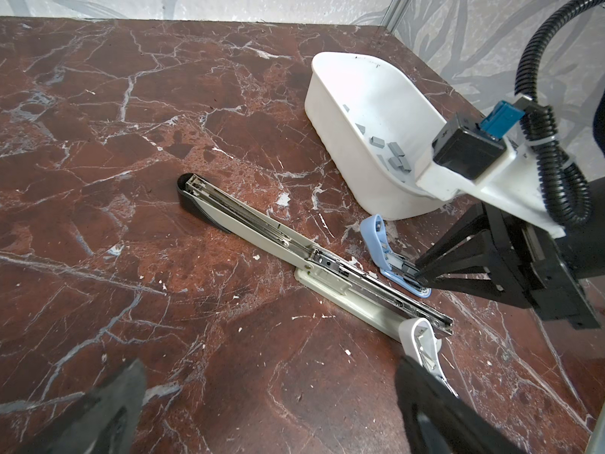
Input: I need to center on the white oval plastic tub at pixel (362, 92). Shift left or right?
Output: right
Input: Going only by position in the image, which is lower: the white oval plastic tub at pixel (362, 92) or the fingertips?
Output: the fingertips
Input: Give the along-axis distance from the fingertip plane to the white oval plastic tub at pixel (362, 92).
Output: 40.0 centimetres
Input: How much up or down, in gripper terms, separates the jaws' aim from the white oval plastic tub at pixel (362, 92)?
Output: 8.3 centimetres up
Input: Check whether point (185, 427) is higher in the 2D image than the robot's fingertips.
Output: no
